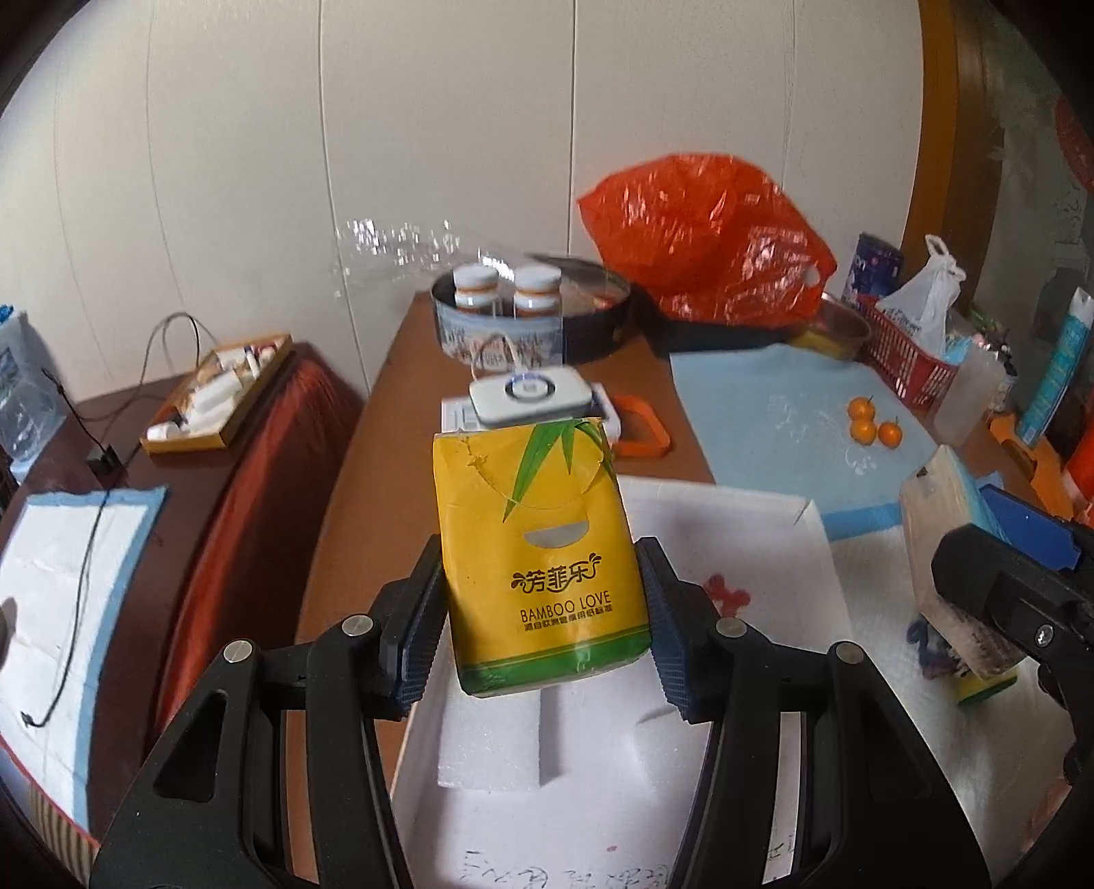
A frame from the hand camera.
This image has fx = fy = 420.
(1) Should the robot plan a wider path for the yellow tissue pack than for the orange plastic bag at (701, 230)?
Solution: No
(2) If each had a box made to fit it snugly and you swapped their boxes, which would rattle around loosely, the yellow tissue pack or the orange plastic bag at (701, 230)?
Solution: The yellow tissue pack
